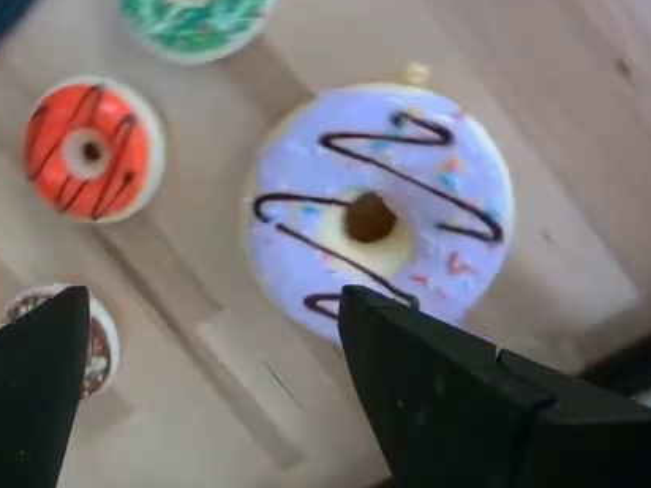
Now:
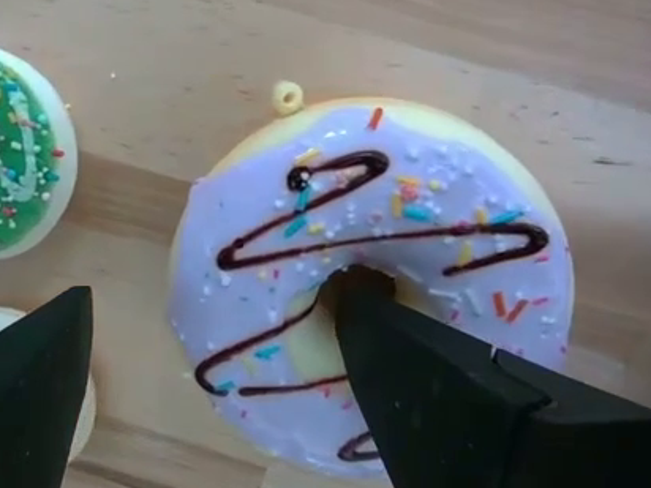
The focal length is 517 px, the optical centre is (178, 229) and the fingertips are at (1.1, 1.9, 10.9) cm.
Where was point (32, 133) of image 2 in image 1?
out of view
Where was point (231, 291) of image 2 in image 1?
[317, 161]
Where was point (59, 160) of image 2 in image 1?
[256, 20]
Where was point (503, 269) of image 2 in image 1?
[468, 241]
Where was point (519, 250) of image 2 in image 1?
[483, 234]
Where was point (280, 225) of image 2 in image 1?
[373, 139]
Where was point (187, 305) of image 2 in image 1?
[281, 155]
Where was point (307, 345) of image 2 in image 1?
[334, 222]
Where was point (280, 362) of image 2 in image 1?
[313, 220]
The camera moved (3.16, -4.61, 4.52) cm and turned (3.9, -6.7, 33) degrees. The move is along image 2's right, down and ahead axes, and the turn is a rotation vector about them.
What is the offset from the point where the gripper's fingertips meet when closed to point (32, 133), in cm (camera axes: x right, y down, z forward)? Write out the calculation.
Match in image 1: out of view, so can't triangulate
Estimated depth ≈ 10.9 cm
Right of the camera = (x − centre x) × depth ÷ focal length = (32 − 178) × 10.9 ÷ 517 = -3.1 cm
Down from the camera = (y − centre y) × depth ÷ focal length = (133 − 229) × 10.9 ÷ 517 = -2.0 cm
From the fingertips = (right, down, depth) − fingertips = (-3.1, -2.0, 10.9) − (1.1, 1.9, 10.9) = (-4.2, -3.9, 0.0) cm
Would the fingertips close on that exact spot? no
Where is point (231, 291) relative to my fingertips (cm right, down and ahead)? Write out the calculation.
Match in image 1: (317, 161)
Lens distortion: small
Corrected for the turn = (317, 161) rotated by (-3.9, 6.7, -33) degrees = (327, 110)
Shift in y = 110 − 291 = -181 px
Pixels from centre = 110 − 229 = -119 px
Depth = (focal length × move down − pixels from centre × move ahead) ÷ shift = (517 × (-4.61) − (-119) × 4.52) ÷ (-181) = (-2383.37 − (-537.88)) ÷ (-181) = -1845.49 ÷ (-181) = 10.2 cm
Right of the camera = (x − centre x) × depth ÷ focal length = (231 − 178) × 10.2 ÷ 517 = 1.0 cm
Down from the camera = (y − centre y) × depth ÷ focal length = (291 − 229) × 10.2 ÷ 517 = 1.2 cm
From the fingertips = (right, down, depth) − fingertips = (1.0, 1.2, 10.2) − (1.1, 1.9, 10.9) = (-0.1, -0.7, -0.7) cm
Would the fingertips close on that exact spot? yes
